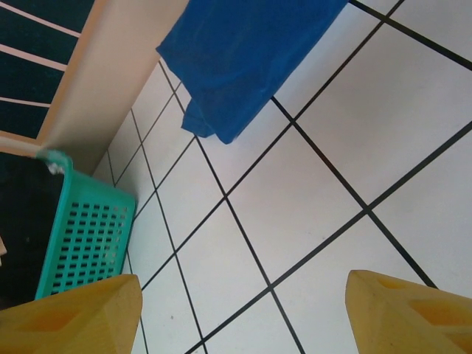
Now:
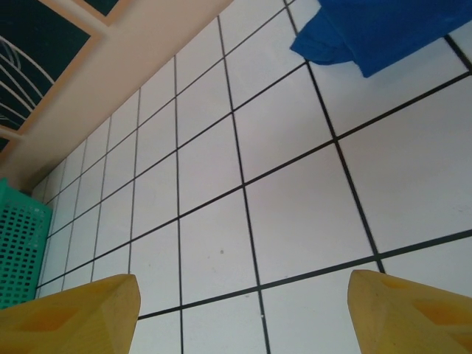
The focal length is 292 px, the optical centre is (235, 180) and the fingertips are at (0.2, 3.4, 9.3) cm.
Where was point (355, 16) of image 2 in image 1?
[209, 100]
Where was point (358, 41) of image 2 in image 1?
[215, 119]
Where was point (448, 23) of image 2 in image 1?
[263, 94]
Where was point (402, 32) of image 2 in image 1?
[238, 106]
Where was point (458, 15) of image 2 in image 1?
[266, 87]
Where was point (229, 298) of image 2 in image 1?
out of view
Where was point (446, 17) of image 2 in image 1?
[259, 90]
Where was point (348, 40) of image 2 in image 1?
[207, 121]
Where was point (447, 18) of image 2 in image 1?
[261, 90]
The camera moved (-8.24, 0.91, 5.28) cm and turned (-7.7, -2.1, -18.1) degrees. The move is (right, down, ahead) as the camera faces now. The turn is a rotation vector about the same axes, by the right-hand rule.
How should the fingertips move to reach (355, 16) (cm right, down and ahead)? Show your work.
Same point in image 1: (209, 100)
Lens distortion: small
Without the rotation = (209, 100) rotated by (7.7, 2.1, 18.1) degrees = (252, 54)
Parallax in x = 252 - 355 = -103 px
Pixels from centre = 252 - 235 = 17 px
Depth = (focal length * move right - pixels from centre * move ahead) / parallax = (292 * (-8.24) - 17 * 5.28) / (-103) = (-2406.08 - 89.76) / (-103) = -2495.84 / (-103) = 24.2 cm
Right of the camera ~ 10.1 cm
Down from the camera ~ -13.7 cm
Offset = (right, down, depth) - fingertips = (10.1, -13.7, 24.2) - (0.2, 3.4, 9.3) = (9.9, -17.1, 14.9) cm
Is that point where the fingertips would close? no
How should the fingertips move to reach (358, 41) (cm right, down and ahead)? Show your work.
Same point in image 1: (215, 119)
Lens distortion: small
Without the rotation = (215, 119) rotated by (7.7, 2.1, 18.1) degrees = (252, 76)
Parallax in x = 252 - 358 = -106 px
Pixels from centre = 252 - 235 = 17 px
Depth = (focal length * move right - pixels from centre * move ahead) / parallax = (292 * (-8.24) - 17 * 5.28) / (-106) = (-2406.08 - 89.76) / (-106) = -2495.84 / (-106) = 23.5 cm
Right of the camera ~ 10.1 cm
Down from the camera ~ -11.3 cm
Offset = (right, down, depth) - fingertips = (10.1, -11.3, 23.5) - (0.2, 3.4, 9.3) = (9.9, -14.7, 14.2) cm
Is that point where the fingertips would close? no
